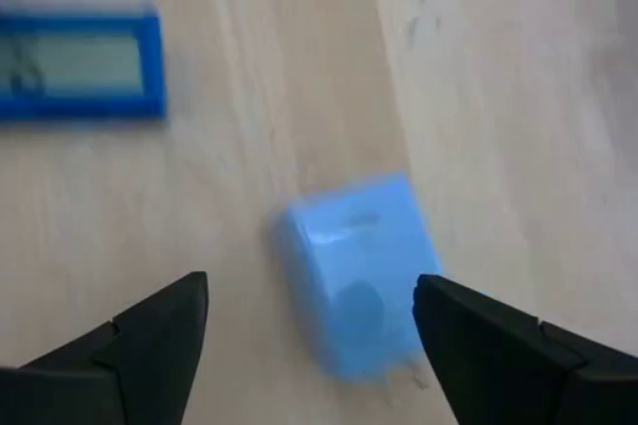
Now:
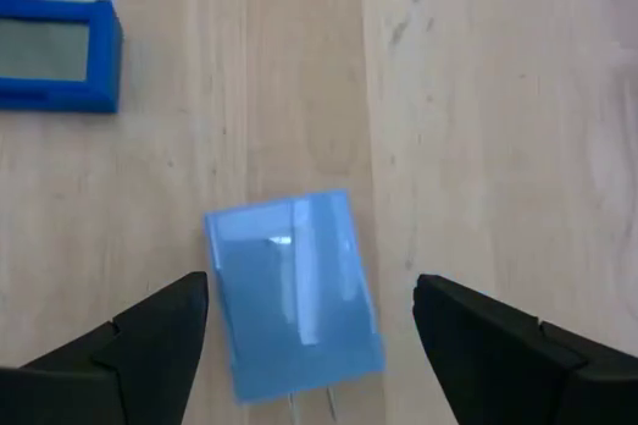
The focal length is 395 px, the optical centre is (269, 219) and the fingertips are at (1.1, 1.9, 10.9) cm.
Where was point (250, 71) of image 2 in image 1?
[286, 73]
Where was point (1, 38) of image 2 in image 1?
[52, 56]
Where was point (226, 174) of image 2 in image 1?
[279, 171]
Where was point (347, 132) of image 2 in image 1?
[379, 126]
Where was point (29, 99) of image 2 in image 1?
[83, 112]
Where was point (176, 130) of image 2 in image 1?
[226, 132]
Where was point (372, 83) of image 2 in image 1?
[396, 79]
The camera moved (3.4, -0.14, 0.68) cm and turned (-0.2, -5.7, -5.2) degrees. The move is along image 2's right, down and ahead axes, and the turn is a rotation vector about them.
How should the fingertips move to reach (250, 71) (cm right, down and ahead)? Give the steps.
Same point in image 1: (286, 73)
Lens distortion: small
Corrected for the turn = (286, 73) rotated by (0.2, 5.7, 5.2) degrees = (339, 74)
Disparity in x = 339 - 250 = 89 px
Pixels from centre = 339 - 269 = 70 px
Depth = (focal length · move right - pixels from centre · move ahead) / disparity = (395 · 3.4 - 70 · 0.68) / 89 = (1343 - 47.6) / 89 = 1295.4 / 89 = 14.6 cm
Right of the camera = (x - centre x) · depth / focal length = (250 - 269) · 14.6 / 395 = -0.7 cm
Down from the camera = (y - centre y) · depth / focal length = (71 - 219) · 14.6 / 395 = -5.5 cm
Offset = (right, down, depth) - fingertips = (-0.7, -5.5, 14.6) - (1.1, 1.9, 10.9) = (-1.8, -7.4, 3.7) cm
Between the fingers? no
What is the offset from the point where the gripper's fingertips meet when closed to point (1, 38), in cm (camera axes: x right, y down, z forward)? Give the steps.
Same point in image 1: (52, 56)
Lens distortion: small
Corrected for the turn = (52, 56) rotated by (0.2, 5.7, 5.2) degrees = (115, 45)
Disparity in x = 115 - 1 = 114 px
Pixels from centre = 115 - 269 = -154 px
Depth = (focal length · move right - pixels from centre · move ahead) / disparity = (395 · 3.4 - (-154) · 0.68) / 114 = (1343 - (-104.72)) / 114 = 1447.72 / 114 = 12.7 cm
Right of the camera ≈ -8.8 cm
Down from the camera ≈ -5.8 cm
Offset = (right, down, depth) - fingertips = (-8.8, -5.8, 12.7) - (1.1, 1.9, 10.9) = (-9.9, -7.7, 1.8) cm
Between the fingers? no
